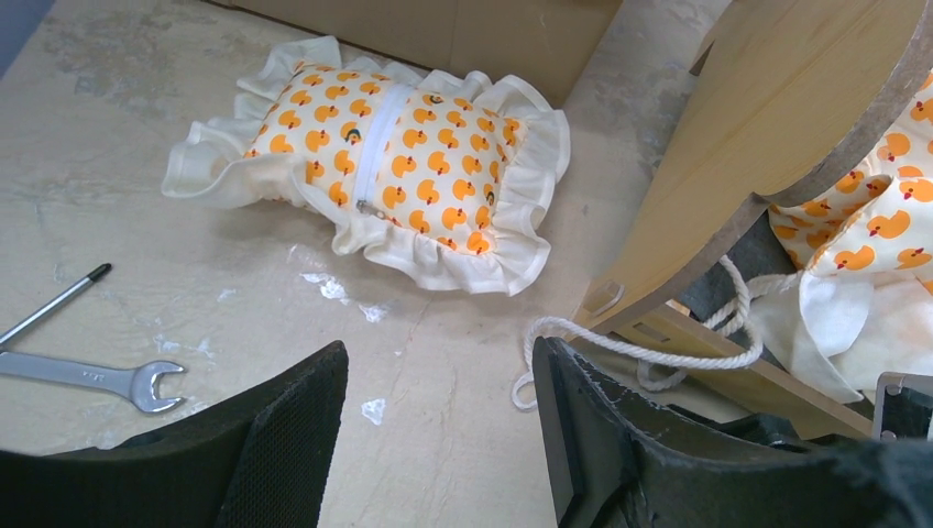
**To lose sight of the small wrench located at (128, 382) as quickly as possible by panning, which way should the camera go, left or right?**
right

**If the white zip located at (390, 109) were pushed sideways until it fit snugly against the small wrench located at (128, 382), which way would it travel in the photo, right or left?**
left

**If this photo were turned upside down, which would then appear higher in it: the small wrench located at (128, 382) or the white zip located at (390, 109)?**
the small wrench

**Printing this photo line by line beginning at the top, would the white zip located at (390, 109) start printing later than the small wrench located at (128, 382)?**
no

